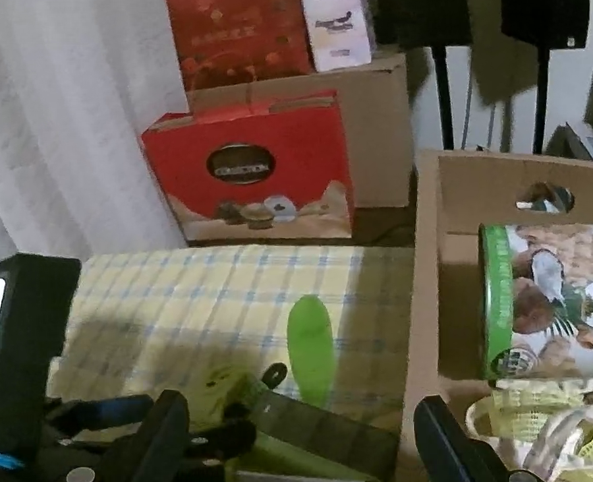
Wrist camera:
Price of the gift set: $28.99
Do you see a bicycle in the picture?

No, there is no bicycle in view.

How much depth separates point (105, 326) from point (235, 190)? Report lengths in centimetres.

30.6 cm.

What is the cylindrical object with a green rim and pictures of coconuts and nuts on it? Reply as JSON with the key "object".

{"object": "can"}

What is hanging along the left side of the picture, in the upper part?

It is a white curtain.

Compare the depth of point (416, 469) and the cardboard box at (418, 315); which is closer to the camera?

Point (416, 469).

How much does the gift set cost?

$28.99

